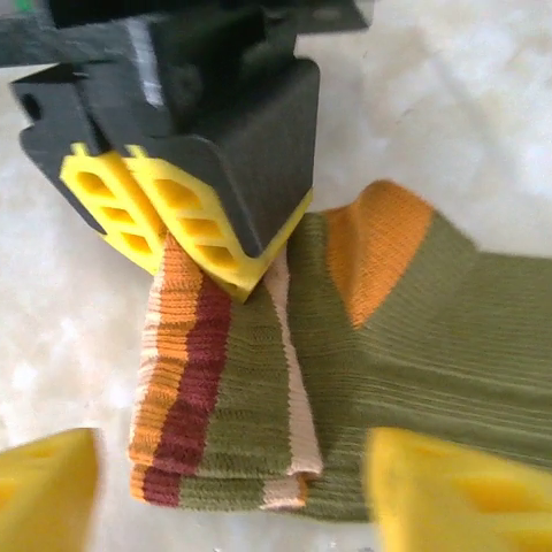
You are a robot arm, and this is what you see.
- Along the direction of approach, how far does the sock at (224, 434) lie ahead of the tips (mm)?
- 16 mm
